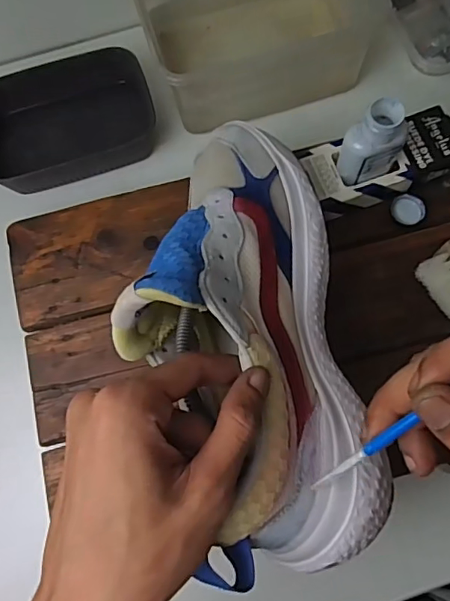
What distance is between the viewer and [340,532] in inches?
10.84

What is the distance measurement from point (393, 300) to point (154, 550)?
0.927 ft

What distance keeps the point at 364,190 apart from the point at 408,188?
4.8cm

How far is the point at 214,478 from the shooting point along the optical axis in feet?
0.744

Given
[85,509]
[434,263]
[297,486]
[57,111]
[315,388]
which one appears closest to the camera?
[85,509]

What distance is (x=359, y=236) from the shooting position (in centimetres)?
43.5

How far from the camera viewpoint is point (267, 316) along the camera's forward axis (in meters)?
0.296

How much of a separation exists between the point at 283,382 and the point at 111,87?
0.374 m

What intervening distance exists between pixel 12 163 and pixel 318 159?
317mm

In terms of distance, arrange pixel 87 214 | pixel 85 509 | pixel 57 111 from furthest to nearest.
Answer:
1. pixel 57 111
2. pixel 87 214
3. pixel 85 509

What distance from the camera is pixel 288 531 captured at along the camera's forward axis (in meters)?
0.272

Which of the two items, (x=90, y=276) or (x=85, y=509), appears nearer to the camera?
(x=85, y=509)

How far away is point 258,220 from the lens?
0.325 meters

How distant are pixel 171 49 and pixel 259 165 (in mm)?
256

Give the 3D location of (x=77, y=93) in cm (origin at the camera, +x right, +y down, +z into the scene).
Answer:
(-14.8, -20.8, 51.2)

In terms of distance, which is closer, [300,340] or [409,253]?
[300,340]

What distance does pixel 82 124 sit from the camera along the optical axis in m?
0.533

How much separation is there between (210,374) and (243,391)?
20 mm

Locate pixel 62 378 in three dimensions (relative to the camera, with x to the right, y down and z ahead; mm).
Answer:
(-130, 62, 422)

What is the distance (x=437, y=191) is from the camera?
444mm

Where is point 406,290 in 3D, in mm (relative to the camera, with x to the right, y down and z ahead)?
(148, -9, 418)

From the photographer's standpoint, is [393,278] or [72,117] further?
[72,117]

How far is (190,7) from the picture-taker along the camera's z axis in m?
0.523
